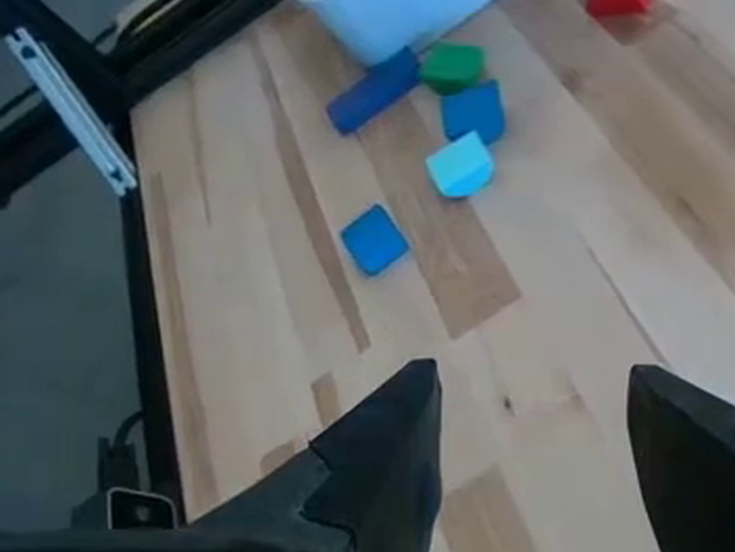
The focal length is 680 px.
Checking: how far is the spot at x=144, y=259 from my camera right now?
53.9 centimeters.
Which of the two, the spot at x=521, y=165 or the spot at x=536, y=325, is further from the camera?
The spot at x=521, y=165.
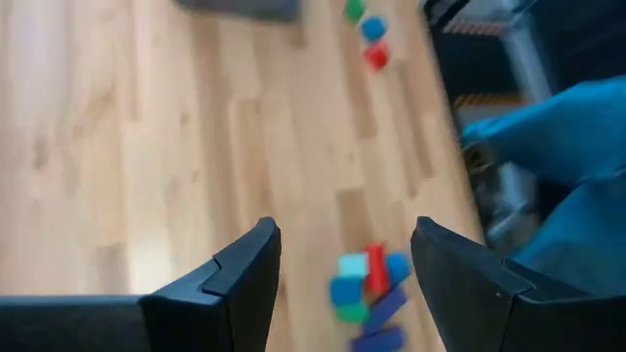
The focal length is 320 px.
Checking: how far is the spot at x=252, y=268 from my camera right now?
7.3 centimeters.
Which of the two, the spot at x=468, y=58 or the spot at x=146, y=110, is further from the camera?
The spot at x=468, y=58.
